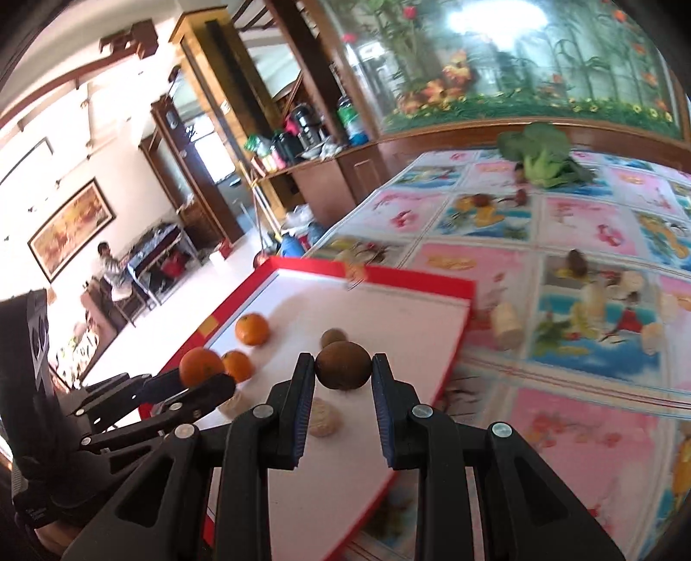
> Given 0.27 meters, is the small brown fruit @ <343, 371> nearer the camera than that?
Yes
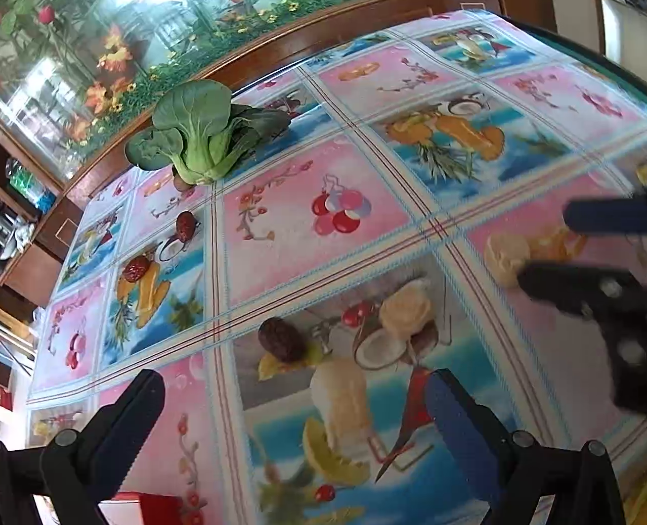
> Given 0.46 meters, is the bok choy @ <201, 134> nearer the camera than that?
Yes
